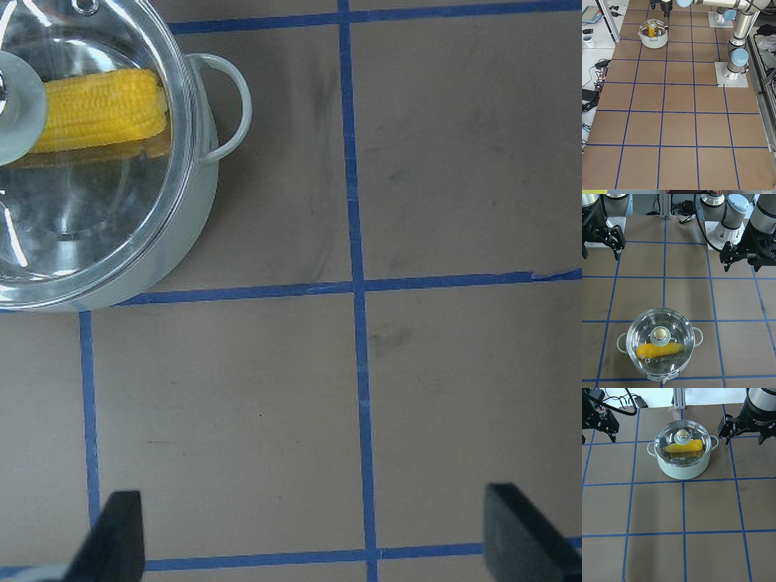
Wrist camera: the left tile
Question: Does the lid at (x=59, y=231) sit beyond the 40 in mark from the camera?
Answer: No

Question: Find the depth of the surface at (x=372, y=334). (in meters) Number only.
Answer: 0.497

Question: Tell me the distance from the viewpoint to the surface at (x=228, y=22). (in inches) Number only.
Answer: 19.3

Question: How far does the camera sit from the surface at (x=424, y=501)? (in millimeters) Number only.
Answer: 500

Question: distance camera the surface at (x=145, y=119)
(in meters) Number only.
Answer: 0.403

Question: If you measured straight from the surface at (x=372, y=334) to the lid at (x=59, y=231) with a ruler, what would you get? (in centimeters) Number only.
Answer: 27.6

